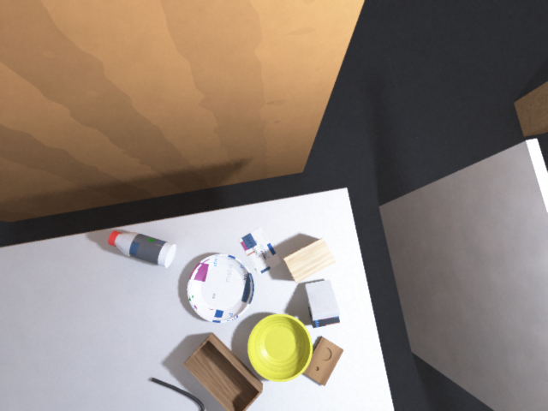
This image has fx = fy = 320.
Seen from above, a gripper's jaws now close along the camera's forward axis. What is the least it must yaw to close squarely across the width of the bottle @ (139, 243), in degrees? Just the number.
17
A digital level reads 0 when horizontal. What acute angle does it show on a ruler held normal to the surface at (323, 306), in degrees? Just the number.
51
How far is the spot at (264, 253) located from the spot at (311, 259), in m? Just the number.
0.11
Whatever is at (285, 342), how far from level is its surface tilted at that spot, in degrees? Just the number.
0
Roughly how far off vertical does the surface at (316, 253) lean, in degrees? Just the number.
90
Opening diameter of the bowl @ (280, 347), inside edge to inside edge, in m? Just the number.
0.12
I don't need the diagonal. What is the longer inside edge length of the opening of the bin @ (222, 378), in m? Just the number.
0.13
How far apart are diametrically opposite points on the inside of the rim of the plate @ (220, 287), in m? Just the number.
0.13
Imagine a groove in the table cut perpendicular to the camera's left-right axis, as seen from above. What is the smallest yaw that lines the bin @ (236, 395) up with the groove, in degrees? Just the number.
47
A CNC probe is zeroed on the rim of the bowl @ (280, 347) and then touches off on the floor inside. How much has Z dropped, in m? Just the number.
0.03
